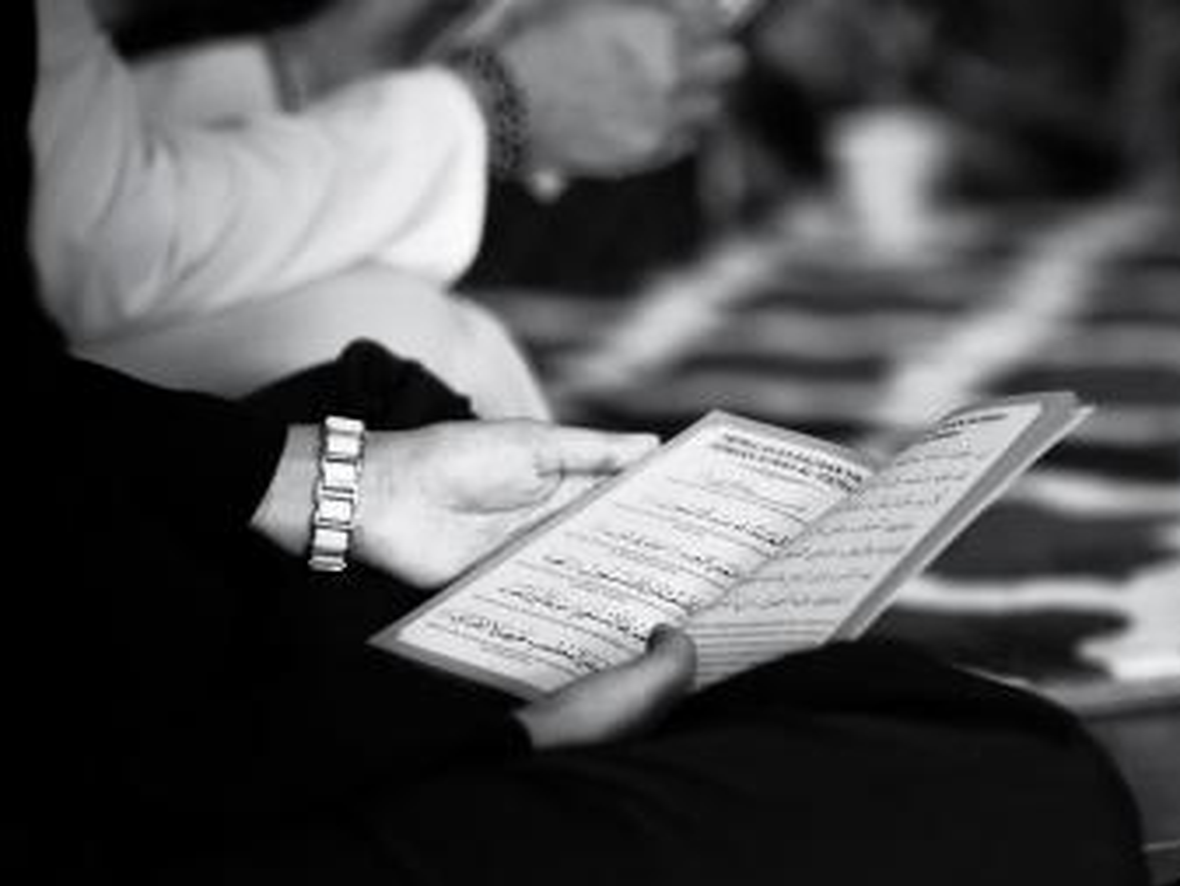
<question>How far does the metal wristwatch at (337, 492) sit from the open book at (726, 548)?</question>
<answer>0.5 feet</answer>
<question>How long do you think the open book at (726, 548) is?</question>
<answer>0.9 feet</answer>
